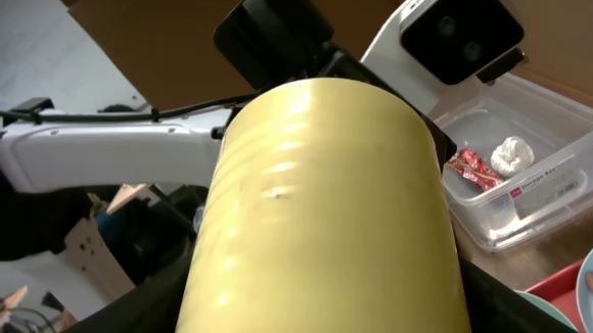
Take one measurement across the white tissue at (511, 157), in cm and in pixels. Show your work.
True size ≈ 5.2 cm
Edge pixels: (498, 171), (525, 144)
Size in the image = √((525 − 498)² + (171 − 144)²) = 38 px
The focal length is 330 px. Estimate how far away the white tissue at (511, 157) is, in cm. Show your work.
Distance from the camera = focal length × true size / size in the image = 330 × 5.2 / 38 = 45.2 cm
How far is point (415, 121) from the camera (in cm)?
9.5
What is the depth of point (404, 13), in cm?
15.6
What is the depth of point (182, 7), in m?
0.725
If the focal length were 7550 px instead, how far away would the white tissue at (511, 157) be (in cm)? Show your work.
Distance from the camera = focal length × true size / size in the image = 7550 × 5.2 / 38 = 1033.2 cm
